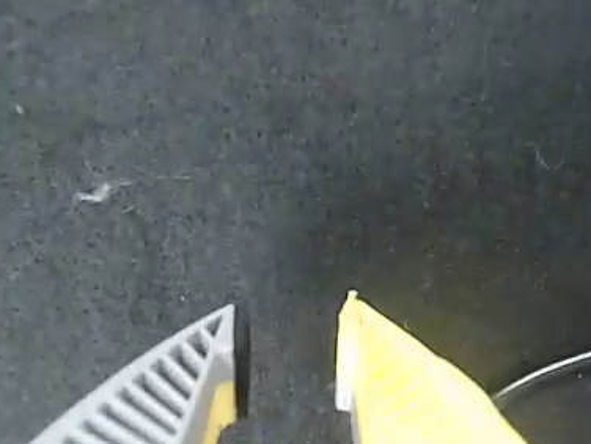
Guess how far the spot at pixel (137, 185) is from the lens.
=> Roughly 14.0 centimeters
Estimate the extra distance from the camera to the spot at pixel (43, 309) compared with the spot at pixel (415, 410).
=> Roughly 4.5 centimeters
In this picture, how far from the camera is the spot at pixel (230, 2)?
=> Roughly 13.5 centimeters
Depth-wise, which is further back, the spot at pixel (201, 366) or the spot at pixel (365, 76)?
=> The spot at pixel (365, 76)
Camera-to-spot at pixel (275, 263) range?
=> Roughly 14.1 centimeters
